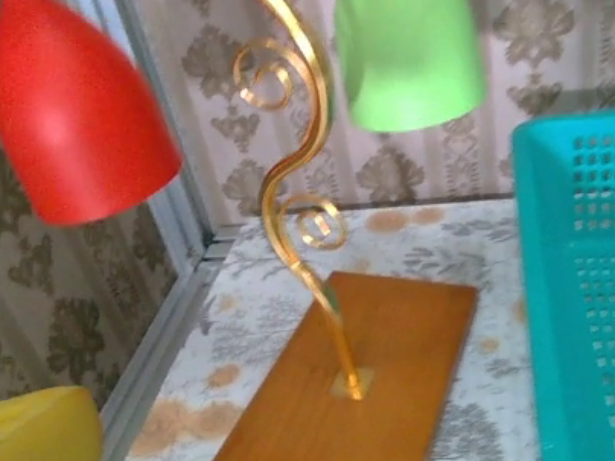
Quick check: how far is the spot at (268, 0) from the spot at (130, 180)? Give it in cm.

~13.0 cm

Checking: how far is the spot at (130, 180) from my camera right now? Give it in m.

~0.322 m

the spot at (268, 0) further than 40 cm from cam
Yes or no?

no

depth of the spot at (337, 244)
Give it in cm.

~52.7 cm

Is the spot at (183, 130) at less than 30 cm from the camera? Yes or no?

no

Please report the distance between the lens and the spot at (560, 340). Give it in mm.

~269 mm

